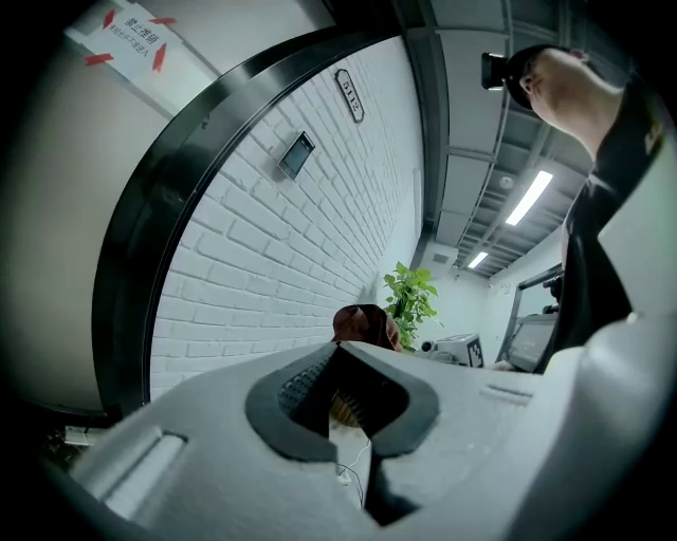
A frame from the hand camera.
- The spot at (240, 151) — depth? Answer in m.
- 0.31 m
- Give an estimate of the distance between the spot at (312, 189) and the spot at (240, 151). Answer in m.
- 0.29 m
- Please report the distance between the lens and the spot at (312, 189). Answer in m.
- 0.55 m
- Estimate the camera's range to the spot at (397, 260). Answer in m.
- 2.18 m
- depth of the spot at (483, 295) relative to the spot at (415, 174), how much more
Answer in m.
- 2.22 m
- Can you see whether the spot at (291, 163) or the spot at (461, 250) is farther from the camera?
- the spot at (461, 250)
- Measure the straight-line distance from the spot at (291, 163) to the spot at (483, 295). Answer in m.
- 5.95 m
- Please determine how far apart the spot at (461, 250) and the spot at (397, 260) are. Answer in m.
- 3.43 m
